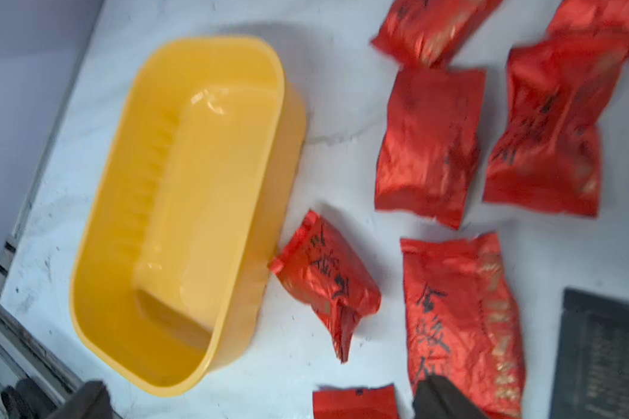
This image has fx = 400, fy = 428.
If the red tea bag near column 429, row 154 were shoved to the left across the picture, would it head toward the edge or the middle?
The middle
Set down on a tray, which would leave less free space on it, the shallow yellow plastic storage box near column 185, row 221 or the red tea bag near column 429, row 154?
The shallow yellow plastic storage box
